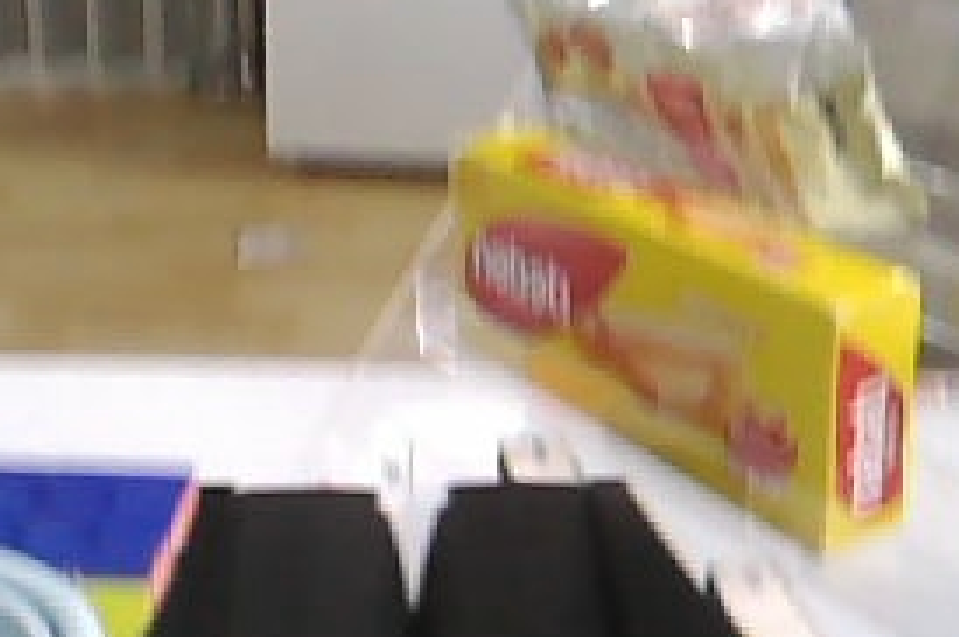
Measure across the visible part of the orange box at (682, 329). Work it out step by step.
Real size ≈ 8.9 cm
Edges: (637, 442), (734, 201)
Size in the image = √((734 − 637)² + (442 − 201)²) = 260 px
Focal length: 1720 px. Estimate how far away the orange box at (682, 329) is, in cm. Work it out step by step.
Distance = focal length × real size / size in the image = 1720 × 8.9 / 260 = 58.9 cm
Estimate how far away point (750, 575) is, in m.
0.517
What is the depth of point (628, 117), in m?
0.631
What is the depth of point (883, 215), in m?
0.568
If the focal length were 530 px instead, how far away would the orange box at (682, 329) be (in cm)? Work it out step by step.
Distance = focal length × real size / size in the image = 530 × 8.9 / 260 = 18.1 cm
